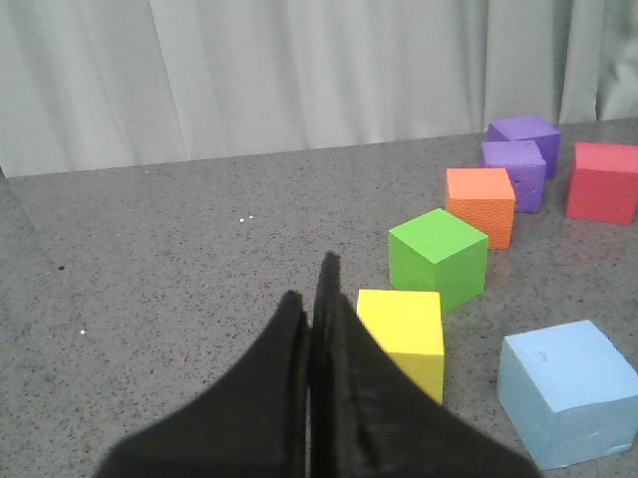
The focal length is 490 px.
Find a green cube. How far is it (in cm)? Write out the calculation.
Location: (437, 251)
Edge pixels: (388, 234), (484, 280)
Apparent size = √((484 - 388)² + (280 - 234)²) = 106 px
Real size ≈ 9.3 cm
Depth = focal length · real size / apparent size = 490 · 9.3 / 106 = 43.0 cm
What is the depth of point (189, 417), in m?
0.065
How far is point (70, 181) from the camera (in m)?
0.734
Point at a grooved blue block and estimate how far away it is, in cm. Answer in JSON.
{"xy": [568, 387], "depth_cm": 28.7}
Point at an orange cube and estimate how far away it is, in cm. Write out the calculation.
Location: (479, 193)
Edge pixels: (447, 208), (514, 208)
Apparent size = 514 - 447 = 67 px
Real size ≈ 6.2 cm
Depth = focal length · real size / apparent size = 490 · 6.2 / 67 = 45.3 cm
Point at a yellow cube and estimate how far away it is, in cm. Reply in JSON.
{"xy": [402, 319], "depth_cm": 34.3}
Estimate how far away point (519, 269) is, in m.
0.465
